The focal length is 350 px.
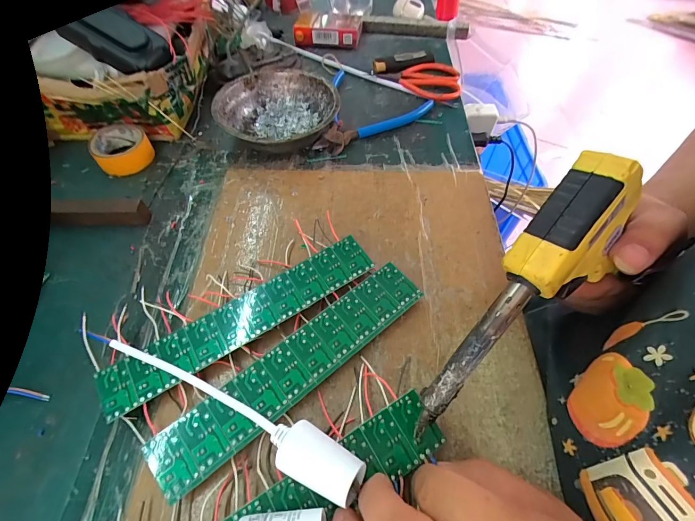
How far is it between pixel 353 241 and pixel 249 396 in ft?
0.446

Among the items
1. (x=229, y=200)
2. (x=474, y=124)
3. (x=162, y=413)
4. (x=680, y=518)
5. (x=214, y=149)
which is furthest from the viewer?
(x=474, y=124)

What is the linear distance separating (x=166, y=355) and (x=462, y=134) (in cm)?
35.9

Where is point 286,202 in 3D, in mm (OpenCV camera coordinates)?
(-58, -55, 332)

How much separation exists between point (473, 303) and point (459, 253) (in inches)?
1.85

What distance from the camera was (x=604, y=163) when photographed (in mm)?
179

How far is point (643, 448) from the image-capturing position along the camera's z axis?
161mm

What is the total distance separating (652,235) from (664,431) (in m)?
0.108

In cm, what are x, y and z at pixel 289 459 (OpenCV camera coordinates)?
(-3.1, 10.6, 18.7)

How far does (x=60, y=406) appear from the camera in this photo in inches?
9.40

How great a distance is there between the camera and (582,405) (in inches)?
7.83

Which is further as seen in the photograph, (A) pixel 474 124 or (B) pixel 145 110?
(A) pixel 474 124

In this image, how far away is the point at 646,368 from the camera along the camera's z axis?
0.590 feet

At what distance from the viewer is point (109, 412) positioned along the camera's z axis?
21.9 centimetres

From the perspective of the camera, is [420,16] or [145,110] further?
[420,16]

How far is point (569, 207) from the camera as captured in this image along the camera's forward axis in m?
0.181

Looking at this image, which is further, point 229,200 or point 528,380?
point 229,200

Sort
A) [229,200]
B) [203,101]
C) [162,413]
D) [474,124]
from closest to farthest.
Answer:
[162,413] < [229,200] < [203,101] < [474,124]

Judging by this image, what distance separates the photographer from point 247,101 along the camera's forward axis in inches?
15.59

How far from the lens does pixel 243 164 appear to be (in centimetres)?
36.6

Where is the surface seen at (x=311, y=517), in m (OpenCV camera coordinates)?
(-0.018, 0.127, 0.174)

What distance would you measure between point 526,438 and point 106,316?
1.034ft

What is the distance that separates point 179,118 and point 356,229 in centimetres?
23.4
